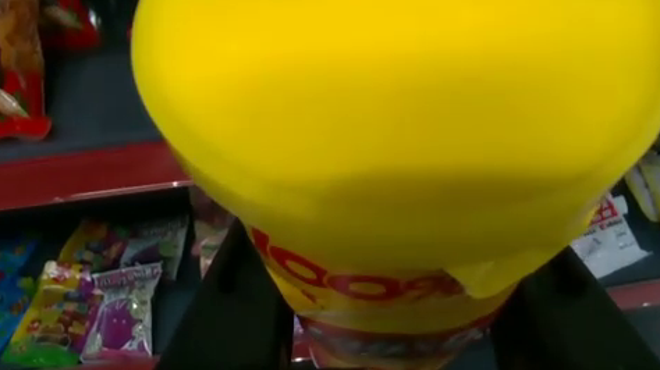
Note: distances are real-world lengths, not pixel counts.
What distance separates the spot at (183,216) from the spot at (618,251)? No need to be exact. 73 centimetres
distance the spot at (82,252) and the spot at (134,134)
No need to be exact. 53 centimetres
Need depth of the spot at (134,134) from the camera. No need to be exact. 35 centimetres
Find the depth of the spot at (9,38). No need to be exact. 38 centimetres
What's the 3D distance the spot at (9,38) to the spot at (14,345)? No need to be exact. 51 centimetres
